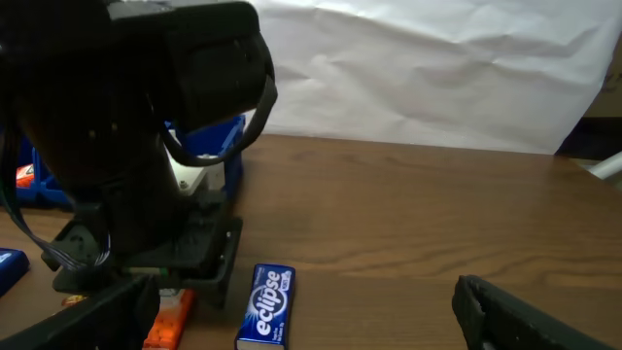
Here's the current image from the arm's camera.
### Tell me: the spot at pixel 333,40 or the spot at pixel 76,188, which is nearer the camera?
Options: the spot at pixel 76,188 | the spot at pixel 333,40
the spot at pixel 76,188

### Tell me: the spot at pixel 478,201 or the spot at pixel 250,18, which is nearer the camera?
Options: the spot at pixel 250,18 | the spot at pixel 478,201
the spot at pixel 250,18

### Tell me: the spot at pixel 458,142 or the spot at pixel 284,79, which is nearer the camera?
Options: the spot at pixel 284,79 | the spot at pixel 458,142
the spot at pixel 284,79

### How far is the spot at pixel 301,88 from where the picture was taken?
Options: 28.6 cm | 56.1 cm
56.1 cm

### Can you measure the spot at pixel 250,18 to the spot at pixel 76,188?
Options: 3.9 cm | 12.6 cm | 7.0 cm
12.6 cm

### Distance between the spot at pixel 333,40 and the spot at pixel 478,201 please
Options: 33.7 cm | 15.8 cm | 71.9 cm
33.7 cm

